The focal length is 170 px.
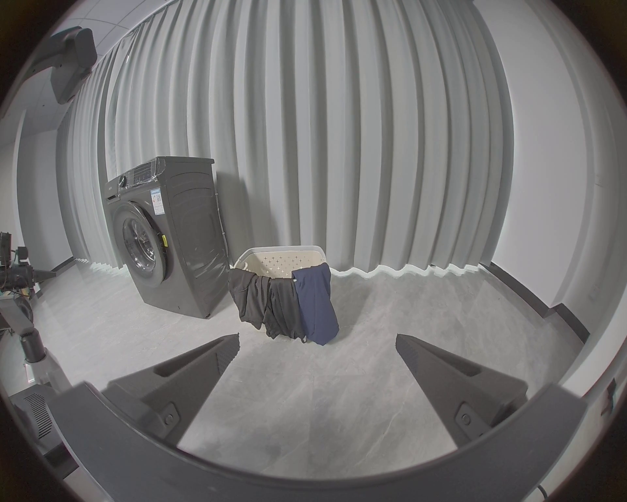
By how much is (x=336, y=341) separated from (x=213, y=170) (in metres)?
1.22

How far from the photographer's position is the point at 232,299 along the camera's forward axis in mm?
999

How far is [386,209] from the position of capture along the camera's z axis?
1.09 metres

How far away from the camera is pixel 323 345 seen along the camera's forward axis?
65.8cm

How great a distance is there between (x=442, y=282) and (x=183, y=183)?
1.73 metres

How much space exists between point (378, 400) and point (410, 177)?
45.99 inches

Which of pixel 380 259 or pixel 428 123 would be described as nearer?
pixel 428 123

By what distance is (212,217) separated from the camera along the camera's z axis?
90.0 centimetres

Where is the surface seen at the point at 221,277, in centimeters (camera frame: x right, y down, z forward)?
(-58.6, 17.2, 99.1)

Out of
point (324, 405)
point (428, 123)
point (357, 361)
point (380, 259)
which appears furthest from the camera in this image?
point (380, 259)

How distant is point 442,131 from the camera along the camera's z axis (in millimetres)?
774

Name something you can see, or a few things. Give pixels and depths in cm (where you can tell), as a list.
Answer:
- basket (281, 262): 87.8 cm
- dark skirting board (536, 300)
- clothes (287, 304): 63.5 cm

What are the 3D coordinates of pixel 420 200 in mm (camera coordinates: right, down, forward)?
(729, -343, 1023)

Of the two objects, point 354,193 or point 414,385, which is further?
point 354,193

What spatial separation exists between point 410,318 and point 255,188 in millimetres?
1210

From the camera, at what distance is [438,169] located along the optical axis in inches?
35.02

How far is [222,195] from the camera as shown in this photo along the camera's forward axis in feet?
3.36

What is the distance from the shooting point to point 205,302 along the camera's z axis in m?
0.83
